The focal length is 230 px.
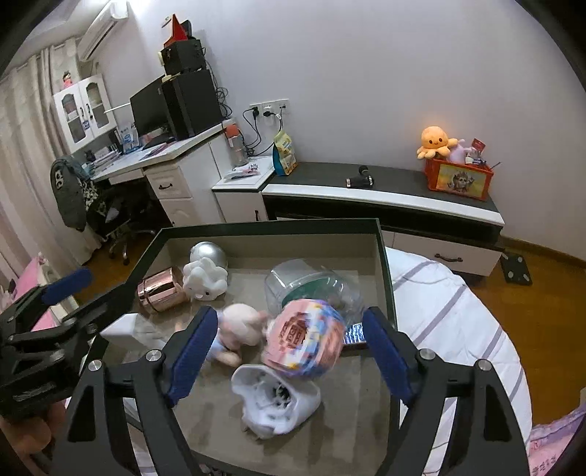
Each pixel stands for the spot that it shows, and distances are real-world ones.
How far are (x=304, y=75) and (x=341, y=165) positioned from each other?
0.54 m

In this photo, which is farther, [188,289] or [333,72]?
[333,72]

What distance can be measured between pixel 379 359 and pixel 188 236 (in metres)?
0.27

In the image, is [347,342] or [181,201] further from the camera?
[181,201]

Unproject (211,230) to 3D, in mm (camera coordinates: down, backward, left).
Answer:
(-25, -268, 95)

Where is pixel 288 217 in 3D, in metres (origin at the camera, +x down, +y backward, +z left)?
(-0.170, -1.129, 0.000)

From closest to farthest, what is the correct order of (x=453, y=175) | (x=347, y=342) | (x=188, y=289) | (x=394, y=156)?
(x=347, y=342) → (x=188, y=289) → (x=453, y=175) → (x=394, y=156)

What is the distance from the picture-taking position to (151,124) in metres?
1.22

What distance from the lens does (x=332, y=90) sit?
0.91 meters

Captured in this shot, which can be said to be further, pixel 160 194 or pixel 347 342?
pixel 160 194

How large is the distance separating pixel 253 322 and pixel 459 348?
0.19 metres

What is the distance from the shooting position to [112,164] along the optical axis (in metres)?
1.44

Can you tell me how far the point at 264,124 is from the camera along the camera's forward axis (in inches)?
45.72

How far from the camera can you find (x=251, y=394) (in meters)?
0.13

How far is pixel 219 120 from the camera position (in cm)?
112.8

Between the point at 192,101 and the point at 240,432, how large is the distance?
1309 millimetres

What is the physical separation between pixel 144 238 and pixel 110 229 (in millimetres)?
383

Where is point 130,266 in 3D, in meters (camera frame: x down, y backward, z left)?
(0.119, -1.499, 1.275)

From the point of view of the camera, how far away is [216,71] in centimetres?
98.9

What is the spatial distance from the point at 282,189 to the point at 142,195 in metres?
1.27

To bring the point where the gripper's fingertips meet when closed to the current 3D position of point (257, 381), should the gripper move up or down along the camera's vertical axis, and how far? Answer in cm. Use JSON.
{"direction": "down", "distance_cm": 5.3}

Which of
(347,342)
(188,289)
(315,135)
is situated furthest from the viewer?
(315,135)

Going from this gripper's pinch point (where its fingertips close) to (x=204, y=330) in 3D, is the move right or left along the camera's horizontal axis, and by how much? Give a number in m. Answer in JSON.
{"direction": "left", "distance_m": 0.039}

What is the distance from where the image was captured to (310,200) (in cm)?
100.4

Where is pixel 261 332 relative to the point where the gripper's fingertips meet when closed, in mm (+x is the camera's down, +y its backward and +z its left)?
(32, -52, 24)

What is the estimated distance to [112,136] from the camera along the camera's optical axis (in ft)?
5.18

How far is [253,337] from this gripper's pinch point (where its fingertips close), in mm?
64
